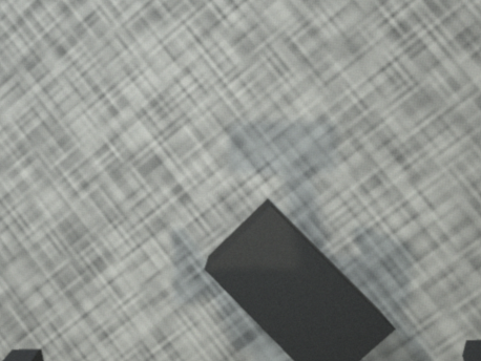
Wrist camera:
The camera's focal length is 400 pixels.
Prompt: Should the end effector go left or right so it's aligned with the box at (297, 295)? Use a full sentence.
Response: For alignment with the box, the direction of travel is right.

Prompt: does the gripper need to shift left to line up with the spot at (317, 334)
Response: no

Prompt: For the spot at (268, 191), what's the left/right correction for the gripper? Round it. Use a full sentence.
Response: Taken left-right from the claw, the spot at (268, 191) is located 3 centimeters right.

